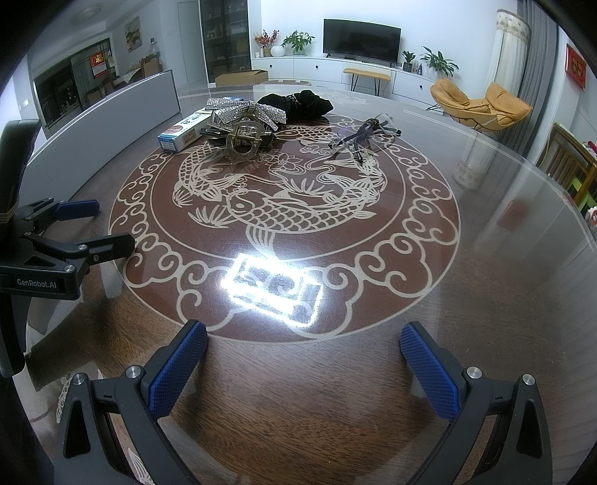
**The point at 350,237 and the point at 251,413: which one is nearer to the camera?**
The point at 251,413 is nearer.

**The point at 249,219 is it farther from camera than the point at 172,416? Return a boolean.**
true

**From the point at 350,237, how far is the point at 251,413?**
It comes to 12.8 cm.

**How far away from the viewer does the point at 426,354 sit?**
About 8.4 cm.

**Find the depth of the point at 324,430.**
About 9.0 cm.

